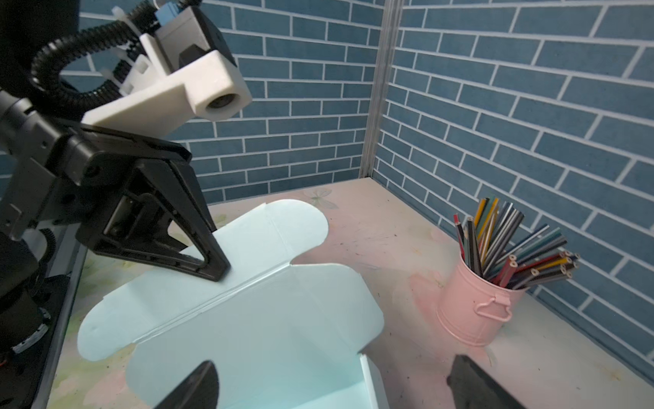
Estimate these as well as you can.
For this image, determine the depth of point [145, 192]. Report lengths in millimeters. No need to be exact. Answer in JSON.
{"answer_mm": 157}
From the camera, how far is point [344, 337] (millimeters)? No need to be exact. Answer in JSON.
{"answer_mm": 181}
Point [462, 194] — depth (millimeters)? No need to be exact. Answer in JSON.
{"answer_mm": 619}
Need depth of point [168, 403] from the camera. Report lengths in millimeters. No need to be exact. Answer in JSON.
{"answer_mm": 70}
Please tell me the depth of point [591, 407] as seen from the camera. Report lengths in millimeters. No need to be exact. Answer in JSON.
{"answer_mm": 319}
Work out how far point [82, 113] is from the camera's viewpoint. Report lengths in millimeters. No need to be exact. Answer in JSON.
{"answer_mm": 164}
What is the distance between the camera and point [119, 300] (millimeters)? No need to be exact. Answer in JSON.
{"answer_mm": 186}
